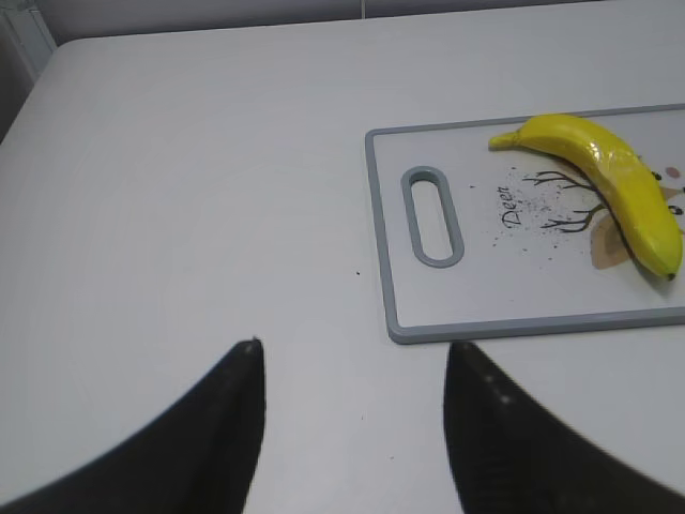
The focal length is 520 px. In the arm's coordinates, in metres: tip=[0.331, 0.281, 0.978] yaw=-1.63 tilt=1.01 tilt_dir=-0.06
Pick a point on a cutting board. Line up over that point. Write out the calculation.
Cutting board: at (514, 322)
Spot straight below the gripper: below the picture
Gap right in the picture ≈ 0.115 m
Gap up in the picture ≈ 0.135 m
Picture right, in the arm's axes = (cos(yaw), sin(yaw)) = (cos(-1.63), sin(-1.63)) = (-0.059, -0.998)
Picture up, in the arm's axes = (-sin(yaw), cos(yaw)) = (0.998, -0.059)
Move = gap right * picture right + gap up * picture up = 0.115 * (-0.059, -0.998) + 0.135 * (0.998, -0.059) = (0.128, -0.123) m
Target = tip + move = (0.331, 0.281) + (0.128, -0.123) = (0.459, 0.158) m
Distance to move = sqrt(0.128^2 + (-0.123)^2) = 0.178 m
Lined up already (within 0.02 m)? 0.178 >= 0.02, so no
